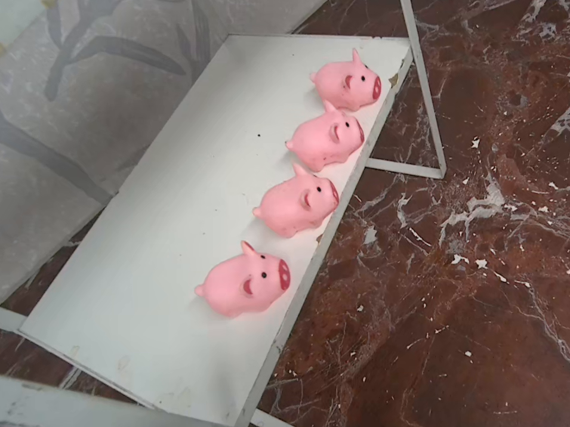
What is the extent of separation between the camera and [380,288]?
15.58 inches

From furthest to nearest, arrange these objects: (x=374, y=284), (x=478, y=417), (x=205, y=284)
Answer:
(x=374, y=284) > (x=478, y=417) > (x=205, y=284)

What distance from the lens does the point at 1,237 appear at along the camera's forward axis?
26.24 inches

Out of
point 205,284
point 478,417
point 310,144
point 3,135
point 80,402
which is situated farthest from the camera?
point 3,135

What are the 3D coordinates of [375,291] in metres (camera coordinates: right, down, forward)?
(0.093, 0.075, 0.396)

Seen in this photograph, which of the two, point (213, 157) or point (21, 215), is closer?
point (213, 157)

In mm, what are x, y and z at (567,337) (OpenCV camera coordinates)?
(236, 99, 285)

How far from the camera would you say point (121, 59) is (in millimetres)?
641

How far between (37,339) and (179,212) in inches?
4.76

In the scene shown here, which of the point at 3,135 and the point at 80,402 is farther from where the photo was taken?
the point at 3,135

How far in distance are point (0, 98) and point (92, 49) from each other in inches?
4.48

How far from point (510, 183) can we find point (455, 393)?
0.683ft

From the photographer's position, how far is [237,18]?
69.4 centimetres

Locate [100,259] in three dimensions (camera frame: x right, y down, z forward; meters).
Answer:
(-0.127, 0.033, 0.342)

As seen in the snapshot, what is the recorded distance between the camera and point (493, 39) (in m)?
0.49

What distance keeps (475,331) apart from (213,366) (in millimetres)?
223

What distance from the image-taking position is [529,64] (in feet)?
1.45

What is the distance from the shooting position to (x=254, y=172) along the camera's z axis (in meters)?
0.31

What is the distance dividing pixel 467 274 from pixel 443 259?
1.15 inches

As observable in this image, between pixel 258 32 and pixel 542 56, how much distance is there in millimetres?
457

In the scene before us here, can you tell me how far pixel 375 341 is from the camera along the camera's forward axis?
0.37 metres

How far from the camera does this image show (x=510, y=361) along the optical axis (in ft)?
0.99

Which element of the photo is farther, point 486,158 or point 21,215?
point 21,215
